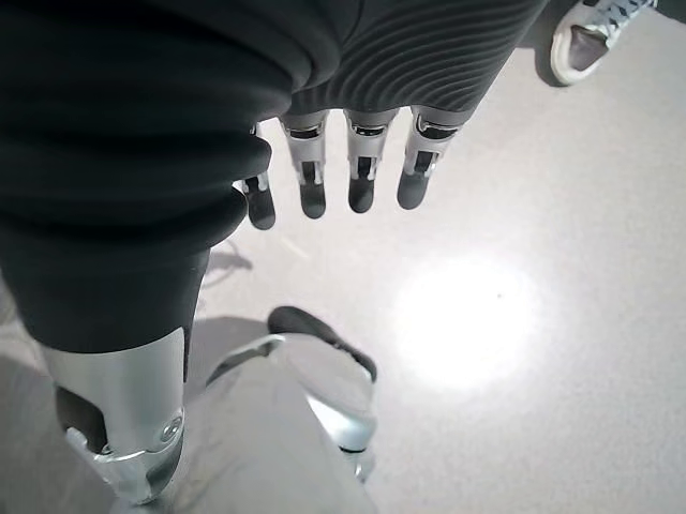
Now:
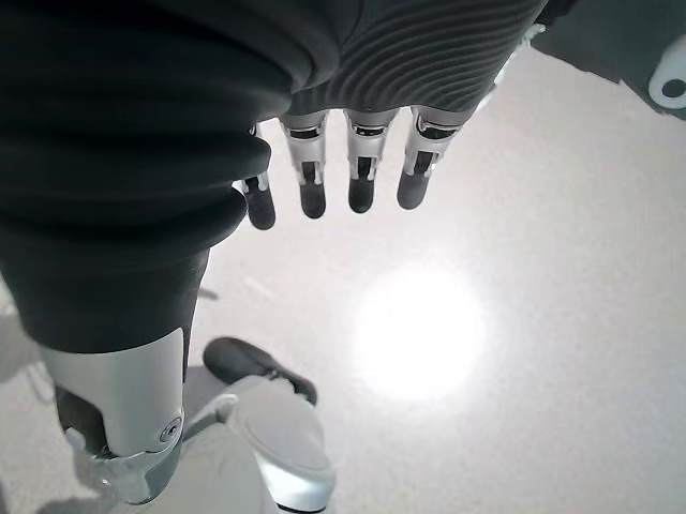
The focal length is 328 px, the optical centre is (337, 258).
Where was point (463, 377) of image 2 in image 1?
[535, 375]
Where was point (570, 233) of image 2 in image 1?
[682, 227]
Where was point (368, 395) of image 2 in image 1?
[428, 380]
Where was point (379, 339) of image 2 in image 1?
[445, 325]
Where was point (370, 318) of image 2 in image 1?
[437, 302]
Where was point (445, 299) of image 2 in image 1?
[523, 289]
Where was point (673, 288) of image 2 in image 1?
out of view
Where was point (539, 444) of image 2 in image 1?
[613, 456]
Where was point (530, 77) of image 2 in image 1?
[651, 40]
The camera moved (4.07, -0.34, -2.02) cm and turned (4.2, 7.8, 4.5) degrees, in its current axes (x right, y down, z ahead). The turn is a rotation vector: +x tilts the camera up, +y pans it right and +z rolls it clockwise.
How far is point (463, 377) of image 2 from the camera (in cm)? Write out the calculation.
Match in image 1: (535, 375)
Lens distortion: small
With the camera's turn undone = (535, 375) rotated by (-4.2, -7.8, -4.5) degrees = (491, 380)
Disparity in x = 491 − 463 = 28 px
Pixels from centre = 491 − 337 = 154 px
Depth = (focal length × move right − pixels from centre × move ahead) / disparity = (328 × 4.07 − 154 × (-2.02)) / 28 = (1334.96 − (-311.08)) / 28 = 1646.04 / 28 = 58.8 cm
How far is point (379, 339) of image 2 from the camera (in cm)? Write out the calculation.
Match in image 1: (445, 325)
Lens distortion: small
With the camera's turn undone = (445, 325) rotated by (-4.2, -7.8, -4.5) degrees = (404, 341)
Disparity in x = 404 − 379 = 25 px
Pixels from centre = 404 − 337 = 67 px
Depth = (focal length × move right − pixels from centre × move ahead) / disparity = (328 × 4.07 − 67 × (-2.02)) / 25 = (1334.96 − (-135.34)) / 25 = 1470.3 / 25 = 58.8 cm
